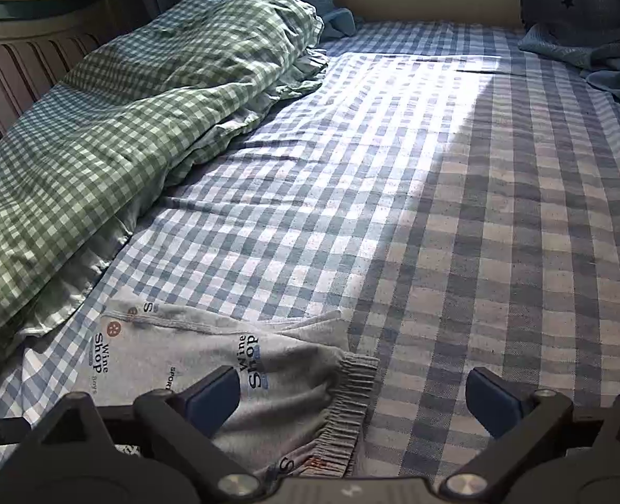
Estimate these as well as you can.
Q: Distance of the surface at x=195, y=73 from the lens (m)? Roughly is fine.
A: Depth: 0.59 m.
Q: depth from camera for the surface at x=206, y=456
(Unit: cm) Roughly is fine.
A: About 6 cm from the camera.
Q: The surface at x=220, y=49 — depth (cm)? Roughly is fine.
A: 59 cm, roughly.
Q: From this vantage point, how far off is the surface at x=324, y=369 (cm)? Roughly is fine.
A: 28 cm, roughly.
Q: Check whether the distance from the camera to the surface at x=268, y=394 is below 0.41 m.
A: Yes.
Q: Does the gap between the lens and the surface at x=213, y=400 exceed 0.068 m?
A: Yes.
